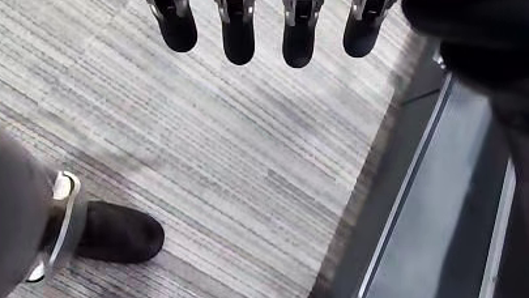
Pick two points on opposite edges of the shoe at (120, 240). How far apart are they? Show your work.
True span: about 6.2 cm
Opposite edges: (116, 261), (127, 208)
Span in pixels = sqrt((127 - 116)^2 + (261 - 208)^2) = 54 px
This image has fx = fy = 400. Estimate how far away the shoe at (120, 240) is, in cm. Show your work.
Depth = focal length * true span / span in pixels = 400 * 6.2 / 54 = 45.9 cm
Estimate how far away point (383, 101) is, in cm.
72.0
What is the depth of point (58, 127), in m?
0.50
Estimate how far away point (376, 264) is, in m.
0.49
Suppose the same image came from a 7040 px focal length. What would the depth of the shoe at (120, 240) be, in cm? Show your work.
Depth = focal length * true span / span in pixels = 7040 * 6.2 / 54 = 808.3 cm
